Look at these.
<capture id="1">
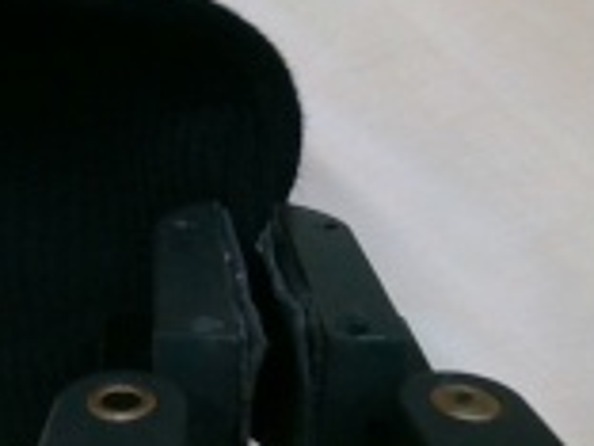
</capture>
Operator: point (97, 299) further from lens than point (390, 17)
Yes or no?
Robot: No
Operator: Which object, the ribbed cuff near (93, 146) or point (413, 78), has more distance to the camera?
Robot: Point (413, 78)
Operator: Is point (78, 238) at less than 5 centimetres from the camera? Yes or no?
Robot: No
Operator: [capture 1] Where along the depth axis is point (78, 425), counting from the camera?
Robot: 6.7 centimetres
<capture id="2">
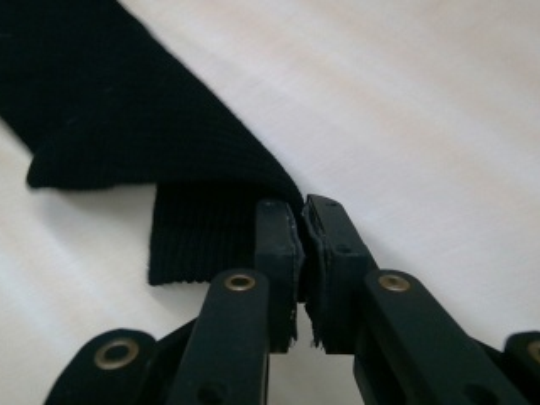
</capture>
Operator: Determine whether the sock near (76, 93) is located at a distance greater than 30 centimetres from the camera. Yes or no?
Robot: No
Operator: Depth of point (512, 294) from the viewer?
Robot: 13.1 centimetres
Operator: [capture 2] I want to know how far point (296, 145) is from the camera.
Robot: 15.1 centimetres
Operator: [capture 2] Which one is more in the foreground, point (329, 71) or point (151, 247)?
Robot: Point (151, 247)
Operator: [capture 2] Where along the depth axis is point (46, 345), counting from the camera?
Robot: 12.6 centimetres
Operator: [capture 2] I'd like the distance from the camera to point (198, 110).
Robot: 14.8 centimetres
